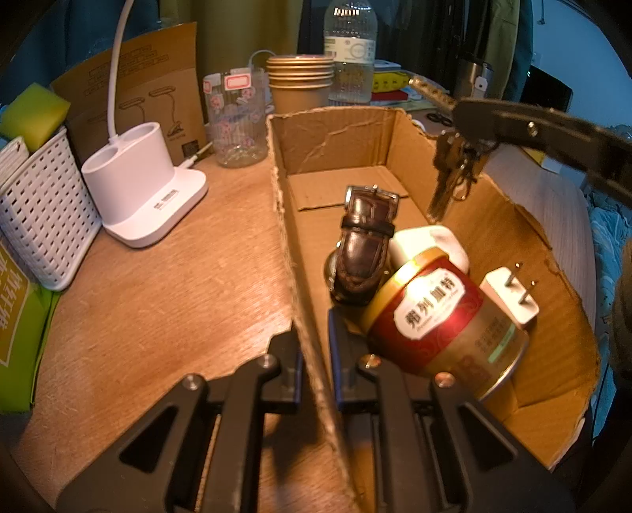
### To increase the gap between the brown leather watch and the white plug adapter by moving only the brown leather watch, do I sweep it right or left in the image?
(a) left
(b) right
a

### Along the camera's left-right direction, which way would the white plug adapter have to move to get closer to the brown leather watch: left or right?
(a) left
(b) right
a

